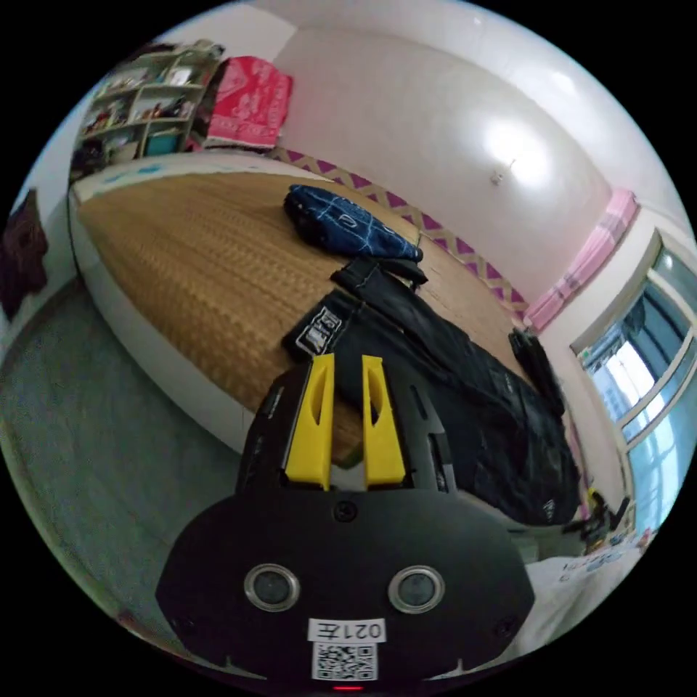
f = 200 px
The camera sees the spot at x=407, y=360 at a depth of 28.3 cm.
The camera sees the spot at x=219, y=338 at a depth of 17.0 cm.
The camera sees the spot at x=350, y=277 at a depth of 32.8 cm.
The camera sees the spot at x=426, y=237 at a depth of 159.0 cm.
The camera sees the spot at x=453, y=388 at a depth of 30.7 cm.
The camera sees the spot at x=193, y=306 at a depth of 17.2 cm.
